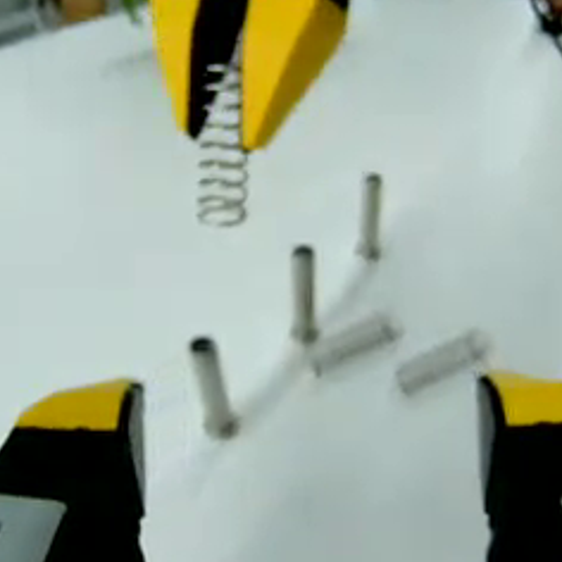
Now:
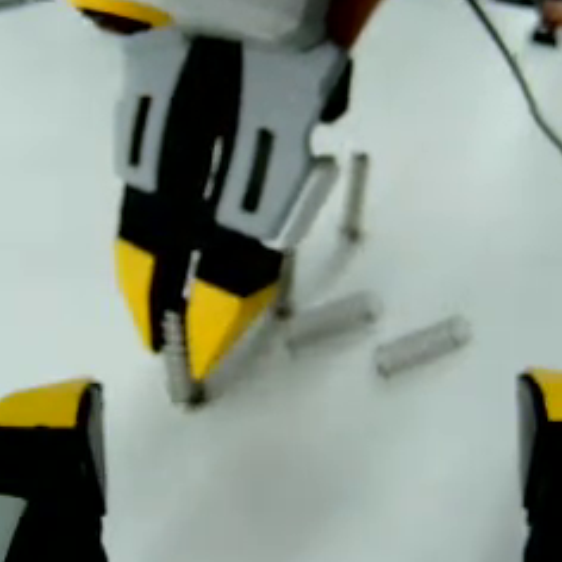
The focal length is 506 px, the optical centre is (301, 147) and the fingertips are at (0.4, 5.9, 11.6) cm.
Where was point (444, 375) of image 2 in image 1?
[465, 389]
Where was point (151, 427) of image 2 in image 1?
[186, 454]
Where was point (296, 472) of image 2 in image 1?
[326, 493]
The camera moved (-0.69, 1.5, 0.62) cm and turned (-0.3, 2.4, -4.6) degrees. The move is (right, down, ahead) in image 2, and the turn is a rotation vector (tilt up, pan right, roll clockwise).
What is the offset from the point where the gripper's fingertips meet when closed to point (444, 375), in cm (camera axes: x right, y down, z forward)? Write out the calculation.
Same point in image 1: (465, 389)
Lens distortion: too large to triangulate
Depth: about 22.4 cm
Right of the camera: about 7.0 cm
Down from the camera: about 11.2 cm
Offset = (right, down, depth) - fingertips = (7.0, 11.2, 22.4) - (0.4, 5.9, 11.6) = (6.6, 5.3, 10.8) cm
Between the fingers? no
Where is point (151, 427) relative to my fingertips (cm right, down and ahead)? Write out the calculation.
Same point in image 1: (186, 454)
Lens distortion: too large to triangulate
Depth: about 18.5 cm
Right of the camera: about -6.4 cm
Down from the camera: about 11.9 cm
Offset = (right, down, depth) - fingertips = (-6.4, 11.9, 18.5) - (0.4, 5.9, 11.6) = (-6.8, 6.0, 6.9) cm
Between the fingers? no
